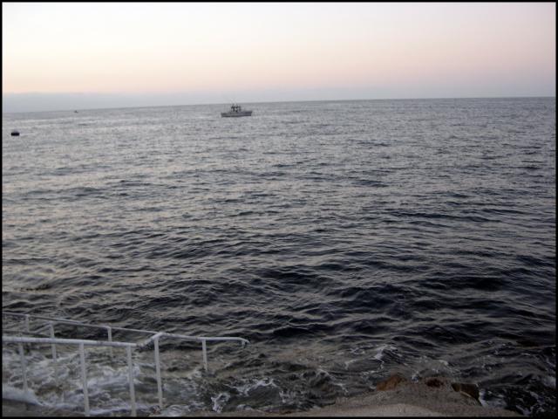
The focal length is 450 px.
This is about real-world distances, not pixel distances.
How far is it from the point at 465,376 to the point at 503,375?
789 mm

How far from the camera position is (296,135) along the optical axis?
234ft

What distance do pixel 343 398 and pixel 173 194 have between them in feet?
75.8

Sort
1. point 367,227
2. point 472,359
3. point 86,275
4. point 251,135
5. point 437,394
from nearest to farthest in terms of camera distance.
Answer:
point 437,394
point 472,359
point 86,275
point 367,227
point 251,135

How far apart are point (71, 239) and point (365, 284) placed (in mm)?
13350

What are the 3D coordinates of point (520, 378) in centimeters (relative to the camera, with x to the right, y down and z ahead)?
(495, 345, 912)

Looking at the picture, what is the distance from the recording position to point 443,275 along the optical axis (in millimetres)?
14695

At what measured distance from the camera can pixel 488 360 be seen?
32.7ft

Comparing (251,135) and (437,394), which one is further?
(251,135)

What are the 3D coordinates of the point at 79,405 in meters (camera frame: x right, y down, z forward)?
(-3.26, 3.20, 7.29)

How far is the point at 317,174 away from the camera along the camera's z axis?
35.4m

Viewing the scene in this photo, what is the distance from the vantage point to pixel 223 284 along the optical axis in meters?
14.7

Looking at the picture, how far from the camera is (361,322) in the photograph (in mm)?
11992

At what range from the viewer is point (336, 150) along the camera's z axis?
5006 centimetres

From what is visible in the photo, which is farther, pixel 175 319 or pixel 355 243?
pixel 355 243

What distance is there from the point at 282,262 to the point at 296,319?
439cm

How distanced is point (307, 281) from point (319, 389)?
19.7 ft

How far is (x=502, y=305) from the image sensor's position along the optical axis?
12.7 meters

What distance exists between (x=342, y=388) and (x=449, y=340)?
3.53 metres

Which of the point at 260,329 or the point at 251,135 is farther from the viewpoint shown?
the point at 251,135

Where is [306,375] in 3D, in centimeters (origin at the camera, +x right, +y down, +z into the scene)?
(58, 353, 947)

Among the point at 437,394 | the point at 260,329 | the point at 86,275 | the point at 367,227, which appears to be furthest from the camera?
the point at 367,227

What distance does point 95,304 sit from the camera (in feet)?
44.0
